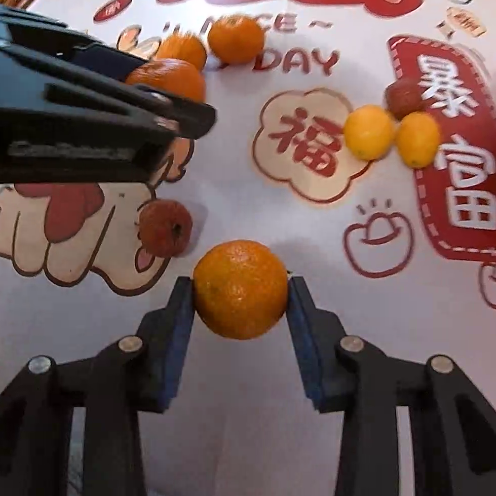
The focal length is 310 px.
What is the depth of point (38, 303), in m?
0.182
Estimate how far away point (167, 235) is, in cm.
16.5
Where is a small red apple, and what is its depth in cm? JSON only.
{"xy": [163, 231], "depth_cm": 16.4}
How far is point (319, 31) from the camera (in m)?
0.243
